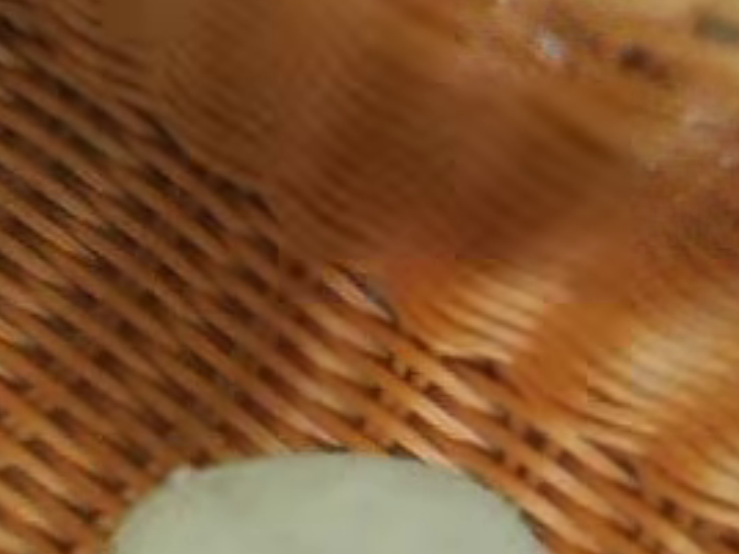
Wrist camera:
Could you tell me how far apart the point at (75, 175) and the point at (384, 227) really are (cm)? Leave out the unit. 5
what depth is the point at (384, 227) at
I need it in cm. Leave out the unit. 21
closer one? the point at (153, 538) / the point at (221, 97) point at (153, 538)
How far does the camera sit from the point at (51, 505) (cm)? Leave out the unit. 21
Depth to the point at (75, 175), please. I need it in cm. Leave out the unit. 22
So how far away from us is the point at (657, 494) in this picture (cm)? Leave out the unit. 21
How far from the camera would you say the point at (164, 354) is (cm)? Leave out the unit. 22
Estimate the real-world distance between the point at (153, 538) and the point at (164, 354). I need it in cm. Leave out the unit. 13
